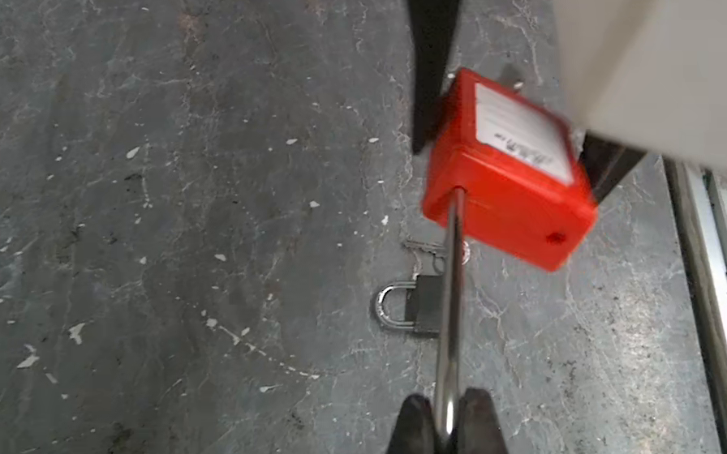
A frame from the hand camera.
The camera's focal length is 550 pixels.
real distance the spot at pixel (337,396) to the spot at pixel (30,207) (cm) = 22.8
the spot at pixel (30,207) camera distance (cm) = 38.3
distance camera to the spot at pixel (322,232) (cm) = 35.6
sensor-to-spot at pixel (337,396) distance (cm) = 31.5
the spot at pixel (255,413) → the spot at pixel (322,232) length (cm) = 10.0
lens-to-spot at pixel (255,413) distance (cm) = 31.6
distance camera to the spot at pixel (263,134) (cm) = 39.2
